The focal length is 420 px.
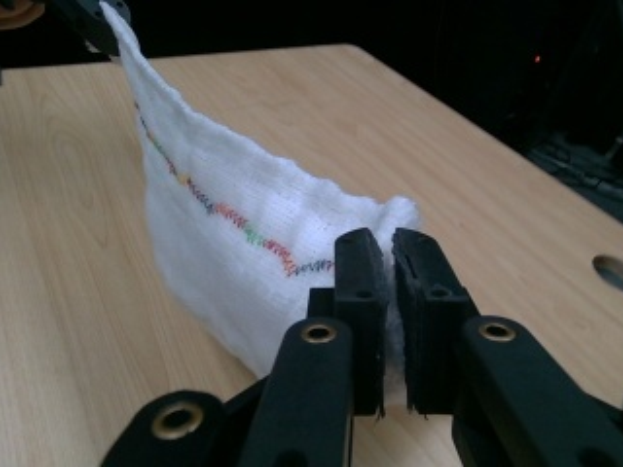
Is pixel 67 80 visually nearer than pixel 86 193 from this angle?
No

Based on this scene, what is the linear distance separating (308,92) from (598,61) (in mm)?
1493

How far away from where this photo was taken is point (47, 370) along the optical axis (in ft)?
0.847

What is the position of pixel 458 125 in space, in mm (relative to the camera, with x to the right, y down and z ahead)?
(200, -147, 560)

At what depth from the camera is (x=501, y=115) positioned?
1594 millimetres

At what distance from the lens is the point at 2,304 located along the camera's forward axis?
0.287m

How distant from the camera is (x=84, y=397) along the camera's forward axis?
9.79 inches

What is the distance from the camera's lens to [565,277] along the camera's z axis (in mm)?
369

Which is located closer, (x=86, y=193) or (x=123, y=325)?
(x=123, y=325)

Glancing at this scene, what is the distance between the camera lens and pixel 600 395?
283mm

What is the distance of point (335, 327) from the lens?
7.0 centimetres

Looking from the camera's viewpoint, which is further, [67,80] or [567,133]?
[567,133]

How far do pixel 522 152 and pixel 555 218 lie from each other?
60.95 inches

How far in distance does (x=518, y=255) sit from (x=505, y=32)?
136.7 centimetres

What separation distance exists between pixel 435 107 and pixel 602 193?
5.094 ft

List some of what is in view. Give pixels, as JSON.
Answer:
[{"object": "cloth", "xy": [228, 242]}]

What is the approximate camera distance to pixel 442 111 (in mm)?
587

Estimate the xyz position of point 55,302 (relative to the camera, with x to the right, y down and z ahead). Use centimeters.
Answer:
(-16.7, 4.5, 29.2)
